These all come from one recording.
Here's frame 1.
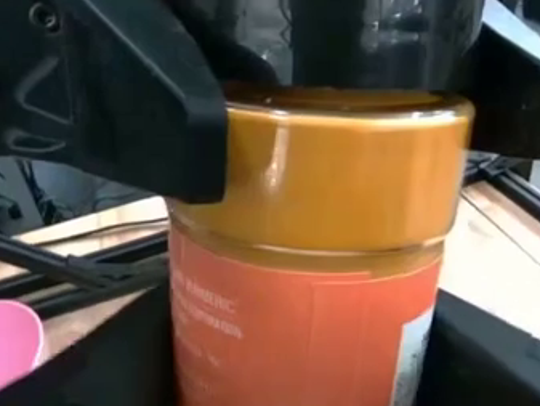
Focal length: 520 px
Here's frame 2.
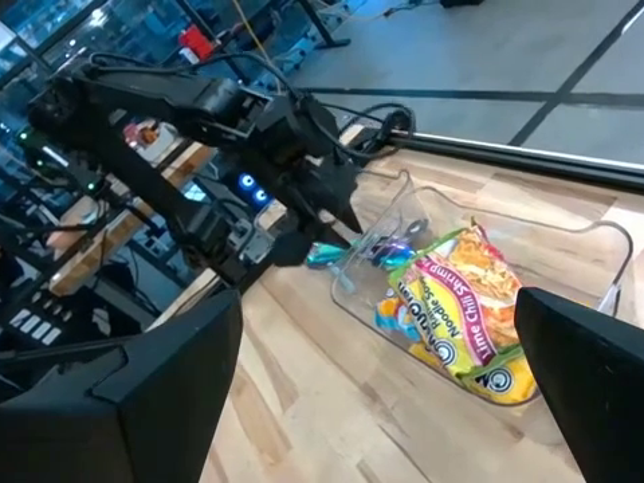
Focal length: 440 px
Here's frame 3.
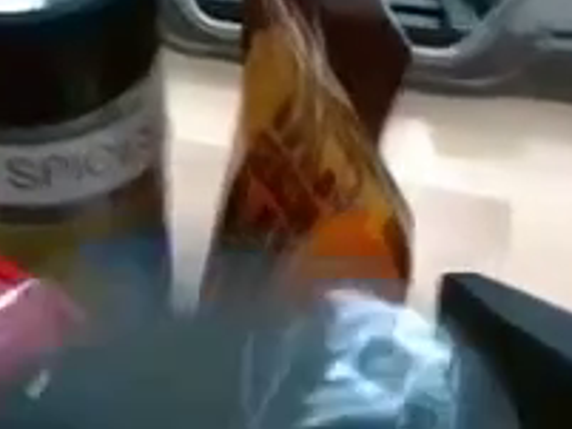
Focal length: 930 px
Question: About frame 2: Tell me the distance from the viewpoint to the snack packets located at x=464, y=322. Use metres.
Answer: 0.369 metres

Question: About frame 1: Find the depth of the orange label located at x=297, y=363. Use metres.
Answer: 0.068 metres

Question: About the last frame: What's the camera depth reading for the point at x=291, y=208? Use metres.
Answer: 0.157 metres

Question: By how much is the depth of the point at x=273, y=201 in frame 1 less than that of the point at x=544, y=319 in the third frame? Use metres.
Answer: 0.042 metres

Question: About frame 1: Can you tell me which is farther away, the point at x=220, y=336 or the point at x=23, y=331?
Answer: the point at x=23, y=331

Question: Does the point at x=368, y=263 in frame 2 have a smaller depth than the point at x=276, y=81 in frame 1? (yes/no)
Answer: no

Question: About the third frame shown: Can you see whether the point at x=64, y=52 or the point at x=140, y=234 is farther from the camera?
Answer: the point at x=140, y=234

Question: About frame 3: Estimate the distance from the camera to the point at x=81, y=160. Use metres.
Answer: 0.147 metres

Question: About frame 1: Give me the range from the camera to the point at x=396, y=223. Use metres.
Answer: 0.063 metres

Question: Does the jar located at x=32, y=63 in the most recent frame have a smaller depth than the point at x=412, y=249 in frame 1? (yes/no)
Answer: no

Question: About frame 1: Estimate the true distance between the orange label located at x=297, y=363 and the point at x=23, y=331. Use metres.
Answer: 0.497 metres

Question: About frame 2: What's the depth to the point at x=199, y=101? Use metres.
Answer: 0.483 metres

